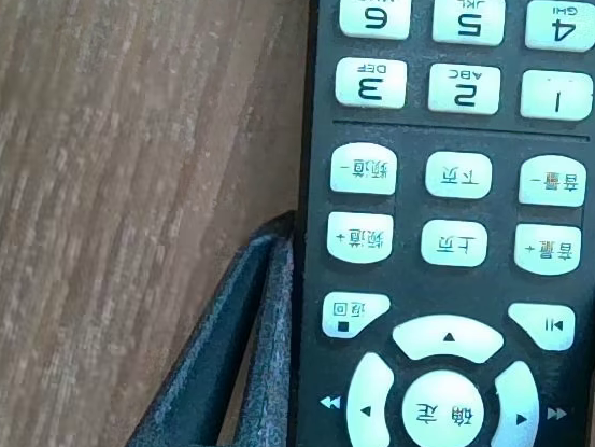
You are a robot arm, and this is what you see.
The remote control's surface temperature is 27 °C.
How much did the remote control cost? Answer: I can't tell from the photo what the remote control cost.
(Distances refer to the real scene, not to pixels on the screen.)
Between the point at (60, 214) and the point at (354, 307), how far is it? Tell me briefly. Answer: Best guess: 2.6 in.
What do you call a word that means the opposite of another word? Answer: An antonym
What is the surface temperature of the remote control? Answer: 27 °C
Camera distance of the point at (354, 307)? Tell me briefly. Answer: Roughly 3.6 in from the viewpoint.
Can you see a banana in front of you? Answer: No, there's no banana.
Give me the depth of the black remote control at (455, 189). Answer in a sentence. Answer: It's about 3.6 in away.
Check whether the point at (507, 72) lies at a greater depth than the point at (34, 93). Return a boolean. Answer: false
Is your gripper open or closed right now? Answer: My gripper looks closed, with its finger tips together.
